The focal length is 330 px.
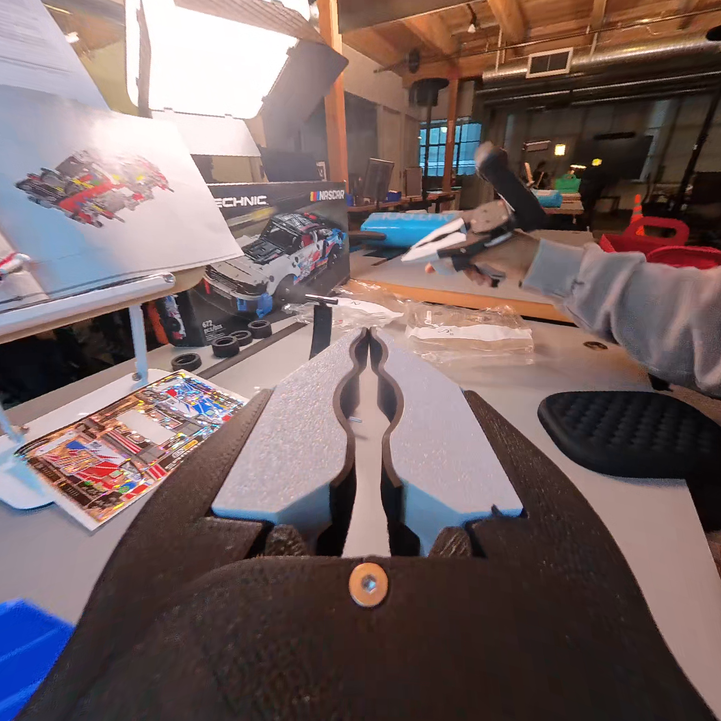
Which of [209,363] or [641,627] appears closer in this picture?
[641,627]

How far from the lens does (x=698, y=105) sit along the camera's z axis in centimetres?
470.9

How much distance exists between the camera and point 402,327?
0.659 m

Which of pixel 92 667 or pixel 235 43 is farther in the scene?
pixel 235 43

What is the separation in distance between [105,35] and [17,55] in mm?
4458

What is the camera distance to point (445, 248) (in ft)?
1.463

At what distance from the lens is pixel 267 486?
0.228 feet

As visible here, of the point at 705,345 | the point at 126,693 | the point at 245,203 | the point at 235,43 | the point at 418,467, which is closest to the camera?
the point at 126,693

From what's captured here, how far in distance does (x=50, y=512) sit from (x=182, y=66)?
0.575 meters

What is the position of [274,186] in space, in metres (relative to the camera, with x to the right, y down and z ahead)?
(-0.157, -0.320, 0.610)

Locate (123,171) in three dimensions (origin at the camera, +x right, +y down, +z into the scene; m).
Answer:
(-0.270, -0.216, 0.385)

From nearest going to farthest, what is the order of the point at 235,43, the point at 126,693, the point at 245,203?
1. the point at 126,693
2. the point at 235,43
3. the point at 245,203

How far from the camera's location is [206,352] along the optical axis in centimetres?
58.6

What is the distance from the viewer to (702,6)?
4.259 metres

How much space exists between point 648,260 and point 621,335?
1.880 ft

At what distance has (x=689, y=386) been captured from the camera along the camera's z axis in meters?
0.393

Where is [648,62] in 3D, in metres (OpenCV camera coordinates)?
(4.239, -4.368, 4.674)

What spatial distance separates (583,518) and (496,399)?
15.57 inches

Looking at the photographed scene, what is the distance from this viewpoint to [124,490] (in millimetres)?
323

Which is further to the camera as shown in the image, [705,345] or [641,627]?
[705,345]

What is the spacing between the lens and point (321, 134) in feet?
14.555

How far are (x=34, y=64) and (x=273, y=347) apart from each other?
417 mm

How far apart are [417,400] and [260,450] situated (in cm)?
4.3
